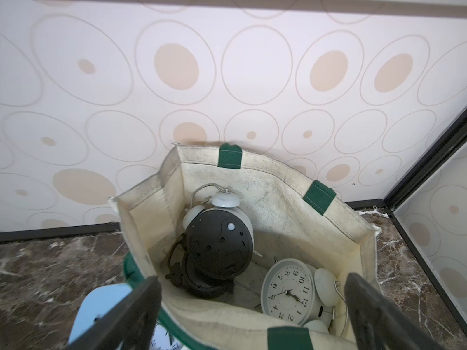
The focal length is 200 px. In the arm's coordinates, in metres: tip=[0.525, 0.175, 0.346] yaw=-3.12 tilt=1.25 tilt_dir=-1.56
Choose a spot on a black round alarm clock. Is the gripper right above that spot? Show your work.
Black round alarm clock: at (218, 245)
Where the gripper would land: (247, 331)
Gap right in the image ~ -0.049 m
Gap up in the image ~ 0.124 m
Image right, in the arm's axes = (cos(yaw), sin(yaw)) = (cos(-3.12), sin(-3.12)) = (-1.000, -0.022)
Image up, in the arm's axes = (-sin(yaw), cos(yaw)) = (0.022, -1.000)
Move = gap right * image right + gap up * image up = -0.049 * (-1.000, -0.022) + 0.124 * (0.022, -1.000) = (0.052, -0.123) m
Target = tip + move = (0.525, 0.175) + (0.052, -0.123) = (0.577, 0.052) m
Distance to move = sqrt(0.052**2 + (-0.123)**2) = 0.134 m
Lined up (within 0.02 m)? 0.134 >= 0.02, so no
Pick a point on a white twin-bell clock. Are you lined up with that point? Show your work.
White twin-bell clock: at (224, 199)
Where the gripper would land: (247, 331)
Gap right in the image ~ -0.042 m
Gap up in the image ~ 0.177 m
Image right, in the arm's axes = (cos(yaw), sin(yaw)) = (cos(-3.12), sin(-3.12)) = (-1.000, -0.022)
Image up, in the arm's axes = (-sin(yaw), cos(yaw)) = (0.022, -1.000)
Move = gap right * image right + gap up * image up = -0.042 * (-1.000, -0.022) + 0.177 * (0.022, -1.000) = (0.046, -0.176) m
Target = tip + move = (0.525, 0.175) + (0.046, -0.176) = (0.571, -0.001) m
Distance to move = sqrt(0.046**2 + (-0.176)**2) = 0.182 m
Lined up (within 0.02 m)? 0.182 >= 0.02, so no
